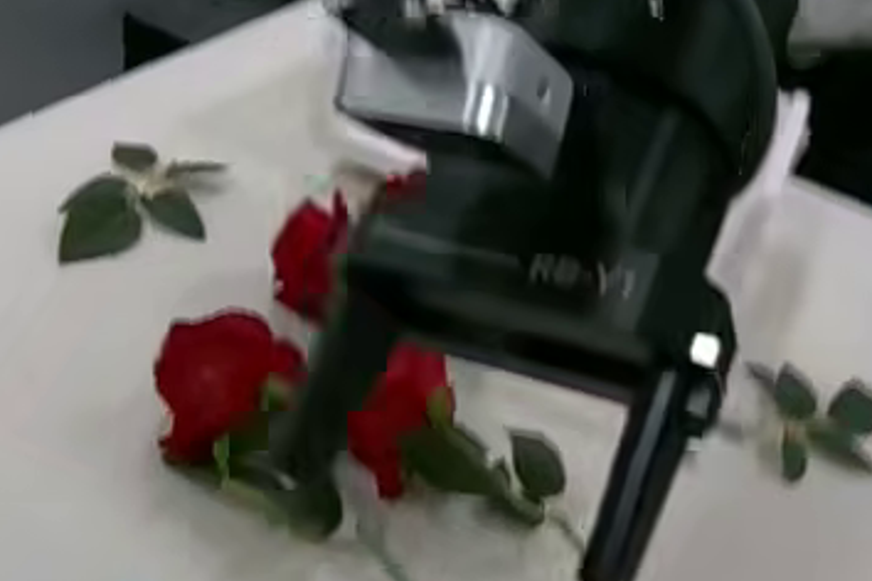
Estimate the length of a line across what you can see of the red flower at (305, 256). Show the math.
Actual size ≈ 7.0 cm
Endpoints: (291, 307), (320, 205)
Size in pixels = √((320 - 291)² + (307 - 205)²) = 106 px
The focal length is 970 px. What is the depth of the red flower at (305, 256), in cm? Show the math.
Depth = focal length · actual size / size in pixels = 970 · 7.0 / 106 = 64.1 cm
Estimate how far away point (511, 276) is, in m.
0.272
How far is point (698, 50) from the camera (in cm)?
27.2
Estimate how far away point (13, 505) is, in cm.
47.4
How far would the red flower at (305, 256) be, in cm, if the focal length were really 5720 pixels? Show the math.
Depth = focal length · actual size / size in pixels = 5720 · 7.0 / 106 = 377.7 cm
